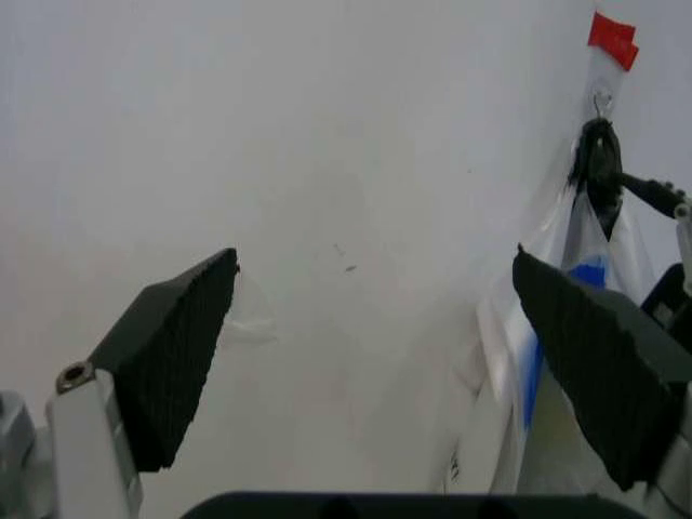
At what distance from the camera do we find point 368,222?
383 mm

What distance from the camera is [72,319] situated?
36.0cm

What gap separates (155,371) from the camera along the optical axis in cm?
8.3

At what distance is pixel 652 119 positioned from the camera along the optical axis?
0.401m

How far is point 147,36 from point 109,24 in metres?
0.033

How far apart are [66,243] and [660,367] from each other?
1.449 ft

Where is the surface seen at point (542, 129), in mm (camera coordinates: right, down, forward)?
(219, -110, 388)

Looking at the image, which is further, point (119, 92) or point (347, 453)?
point (347, 453)

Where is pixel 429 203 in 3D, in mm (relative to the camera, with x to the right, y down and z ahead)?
(94, -48, 388)

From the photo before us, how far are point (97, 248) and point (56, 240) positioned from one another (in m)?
0.038

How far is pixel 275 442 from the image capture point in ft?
1.350

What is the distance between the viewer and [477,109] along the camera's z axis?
0.377 m

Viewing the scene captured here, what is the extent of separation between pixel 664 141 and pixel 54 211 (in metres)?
0.663

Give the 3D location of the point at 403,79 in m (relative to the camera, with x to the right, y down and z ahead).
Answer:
(0.061, -0.141, 0.362)

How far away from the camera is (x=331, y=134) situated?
1.191 ft

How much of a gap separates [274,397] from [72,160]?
271 millimetres

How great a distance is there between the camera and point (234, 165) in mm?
356

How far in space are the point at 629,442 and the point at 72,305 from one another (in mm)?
444

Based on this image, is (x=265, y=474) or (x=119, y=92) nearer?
(x=119, y=92)

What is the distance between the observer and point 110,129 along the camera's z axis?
336mm
